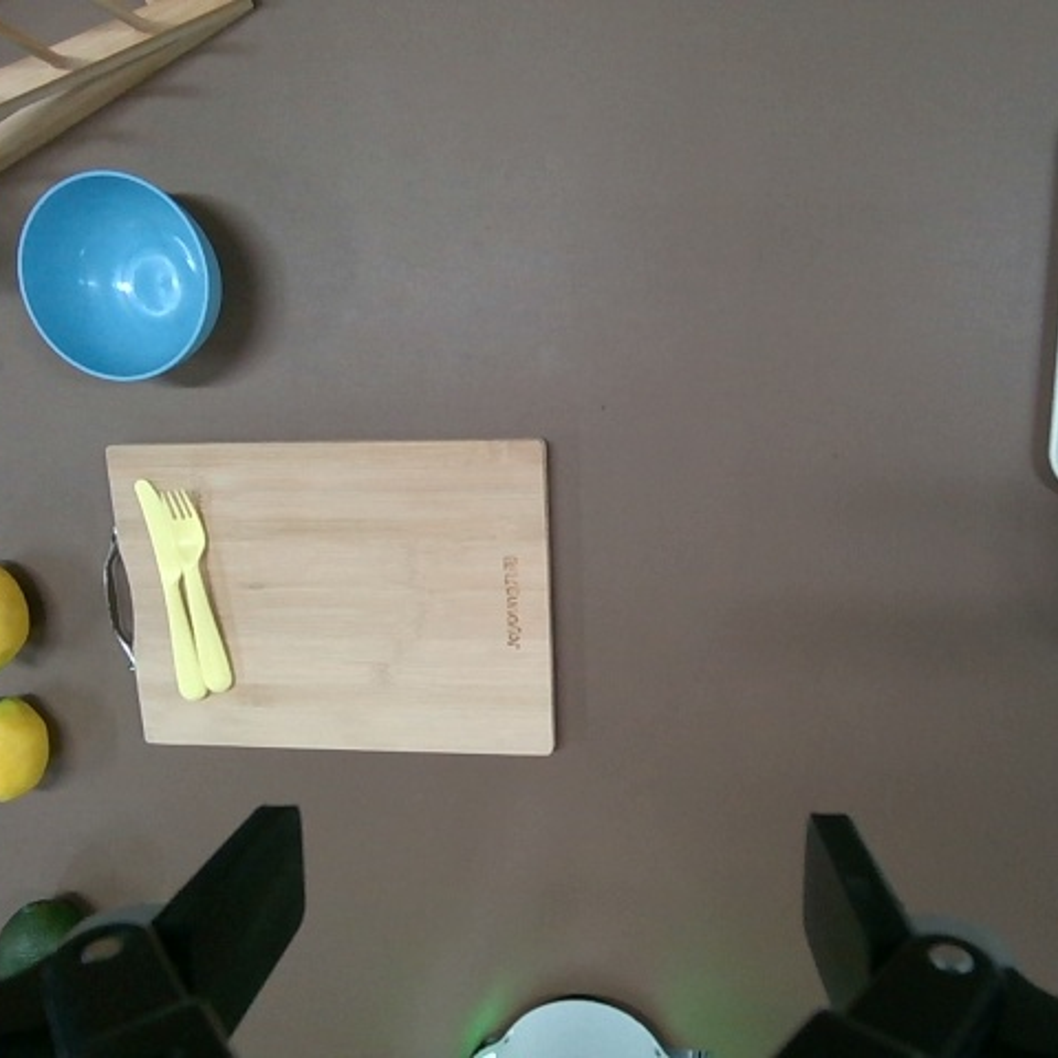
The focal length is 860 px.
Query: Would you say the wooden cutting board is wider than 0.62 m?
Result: no
